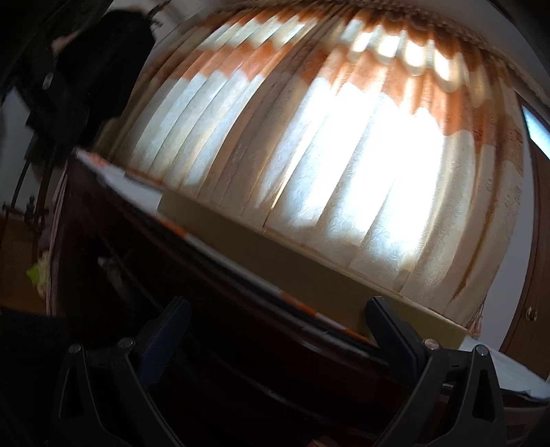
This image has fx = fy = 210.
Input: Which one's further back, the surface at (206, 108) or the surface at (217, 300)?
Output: I'd go with the surface at (206, 108).
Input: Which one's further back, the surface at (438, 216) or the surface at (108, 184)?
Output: I'd go with the surface at (438, 216).
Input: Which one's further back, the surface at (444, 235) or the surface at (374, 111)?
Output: I'd go with the surface at (374, 111).
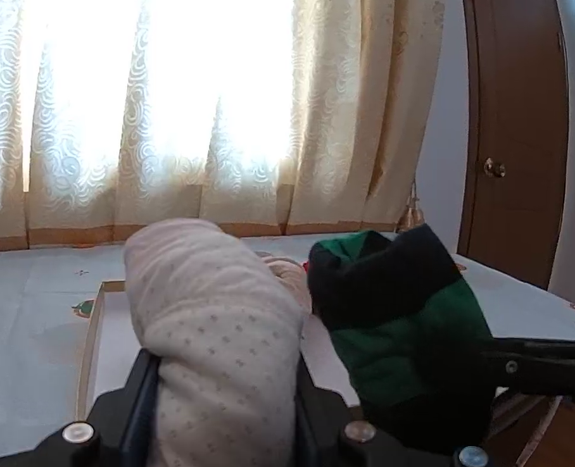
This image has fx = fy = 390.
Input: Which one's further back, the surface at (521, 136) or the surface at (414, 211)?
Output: I'd go with the surface at (521, 136).
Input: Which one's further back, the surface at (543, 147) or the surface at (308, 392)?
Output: I'd go with the surface at (543, 147).
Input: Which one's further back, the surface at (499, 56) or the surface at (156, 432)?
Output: I'd go with the surface at (499, 56).
